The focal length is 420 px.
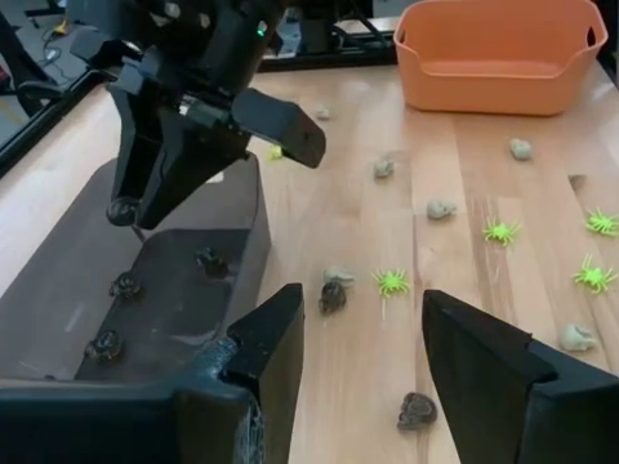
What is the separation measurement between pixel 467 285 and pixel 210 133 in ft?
0.70

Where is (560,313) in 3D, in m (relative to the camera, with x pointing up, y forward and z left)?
(-0.057, 0.284, -0.175)

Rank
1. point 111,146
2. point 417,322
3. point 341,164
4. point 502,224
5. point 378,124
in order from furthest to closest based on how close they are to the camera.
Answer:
1. point 111,146
2. point 378,124
3. point 341,164
4. point 502,224
5. point 417,322

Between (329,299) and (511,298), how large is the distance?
0.434ft

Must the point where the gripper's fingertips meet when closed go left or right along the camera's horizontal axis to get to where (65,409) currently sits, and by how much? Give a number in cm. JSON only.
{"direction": "left", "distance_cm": 3.4}

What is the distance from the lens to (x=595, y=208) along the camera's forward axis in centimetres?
34.8

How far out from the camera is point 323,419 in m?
0.26

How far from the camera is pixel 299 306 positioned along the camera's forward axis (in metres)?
0.09

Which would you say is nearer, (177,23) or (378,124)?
(177,23)

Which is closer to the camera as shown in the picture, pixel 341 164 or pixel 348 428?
pixel 348 428

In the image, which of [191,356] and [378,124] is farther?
[378,124]

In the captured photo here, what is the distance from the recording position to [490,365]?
0.07 metres

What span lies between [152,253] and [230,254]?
0.244ft

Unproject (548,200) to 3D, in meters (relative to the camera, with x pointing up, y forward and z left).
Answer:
(0.028, 0.362, -0.211)

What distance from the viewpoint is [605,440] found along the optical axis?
4.4 cm

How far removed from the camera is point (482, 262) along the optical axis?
1.066 feet

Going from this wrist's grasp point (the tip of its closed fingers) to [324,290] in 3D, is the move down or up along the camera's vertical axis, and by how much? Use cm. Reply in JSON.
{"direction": "down", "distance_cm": 2.3}

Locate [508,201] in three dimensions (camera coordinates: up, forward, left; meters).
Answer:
(0.027, 0.368, -0.178)

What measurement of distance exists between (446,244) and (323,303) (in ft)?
0.38

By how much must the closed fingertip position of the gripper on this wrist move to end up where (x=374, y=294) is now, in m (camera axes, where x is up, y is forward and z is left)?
(-0.028, 0.210, -0.037)

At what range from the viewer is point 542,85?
420 millimetres

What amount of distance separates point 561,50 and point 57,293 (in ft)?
1.89

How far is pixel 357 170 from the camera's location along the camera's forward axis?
0.43m

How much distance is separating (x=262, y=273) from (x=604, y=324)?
25.0 cm

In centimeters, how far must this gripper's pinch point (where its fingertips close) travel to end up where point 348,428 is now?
17.5

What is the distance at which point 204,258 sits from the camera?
35.3 cm

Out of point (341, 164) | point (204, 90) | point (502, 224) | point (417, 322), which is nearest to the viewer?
point (204, 90)
